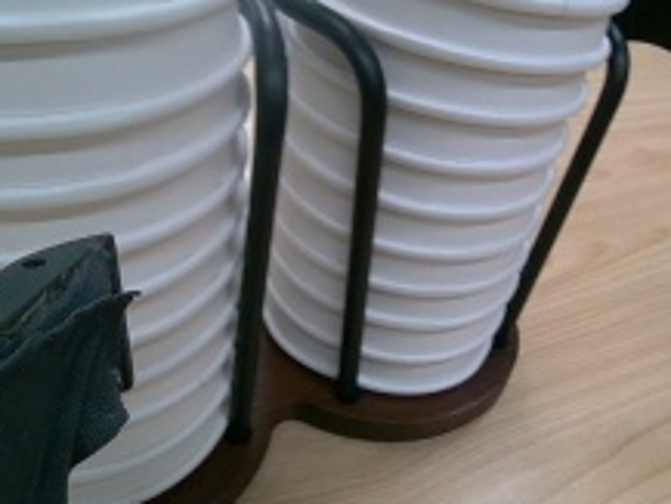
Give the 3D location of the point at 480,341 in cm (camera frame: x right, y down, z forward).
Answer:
(4.9, 3.0, 22.1)

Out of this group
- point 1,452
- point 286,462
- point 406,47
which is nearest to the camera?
point 1,452

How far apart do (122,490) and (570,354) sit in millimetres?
174

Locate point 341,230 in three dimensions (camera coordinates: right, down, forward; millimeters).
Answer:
(2, -6, 185)

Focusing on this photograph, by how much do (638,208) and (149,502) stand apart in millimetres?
298

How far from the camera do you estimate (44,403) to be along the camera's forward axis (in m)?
0.07

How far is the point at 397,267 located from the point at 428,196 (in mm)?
25

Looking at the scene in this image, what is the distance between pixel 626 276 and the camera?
0.31m

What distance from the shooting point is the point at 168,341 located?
15.3 centimetres

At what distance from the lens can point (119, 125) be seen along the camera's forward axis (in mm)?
113

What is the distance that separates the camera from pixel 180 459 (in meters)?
0.18

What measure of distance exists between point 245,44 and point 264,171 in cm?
2.7

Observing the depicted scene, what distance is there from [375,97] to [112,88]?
0.06 metres

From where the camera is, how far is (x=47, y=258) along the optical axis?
3.28 inches

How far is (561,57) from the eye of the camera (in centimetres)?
15.6

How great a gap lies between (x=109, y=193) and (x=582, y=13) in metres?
0.11

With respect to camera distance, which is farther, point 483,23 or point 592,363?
point 592,363

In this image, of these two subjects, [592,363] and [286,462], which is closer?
[286,462]

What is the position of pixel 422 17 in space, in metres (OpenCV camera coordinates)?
(0.020, -0.053, 0.149)

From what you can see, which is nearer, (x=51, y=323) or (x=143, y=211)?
(x=51, y=323)

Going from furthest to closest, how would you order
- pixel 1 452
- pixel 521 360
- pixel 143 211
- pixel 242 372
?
pixel 521 360
pixel 242 372
pixel 143 211
pixel 1 452

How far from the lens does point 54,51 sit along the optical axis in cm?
10.4

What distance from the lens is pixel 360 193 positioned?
0.17m
